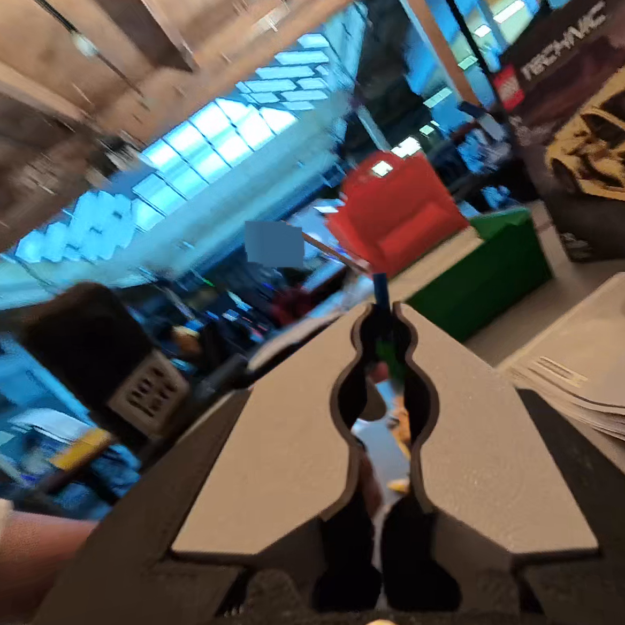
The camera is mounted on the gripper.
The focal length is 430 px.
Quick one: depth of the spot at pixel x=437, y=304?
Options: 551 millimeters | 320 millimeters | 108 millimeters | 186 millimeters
551 millimeters
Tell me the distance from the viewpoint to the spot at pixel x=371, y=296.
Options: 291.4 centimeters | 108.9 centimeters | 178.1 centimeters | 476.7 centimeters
108.9 centimeters
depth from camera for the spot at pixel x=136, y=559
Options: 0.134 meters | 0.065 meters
0.065 meters
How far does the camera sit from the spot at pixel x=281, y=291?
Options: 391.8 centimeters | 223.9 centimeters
391.8 centimeters
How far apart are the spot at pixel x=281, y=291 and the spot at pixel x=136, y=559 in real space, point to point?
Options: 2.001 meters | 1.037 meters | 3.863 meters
3.863 meters
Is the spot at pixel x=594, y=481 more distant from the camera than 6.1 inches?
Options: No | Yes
No
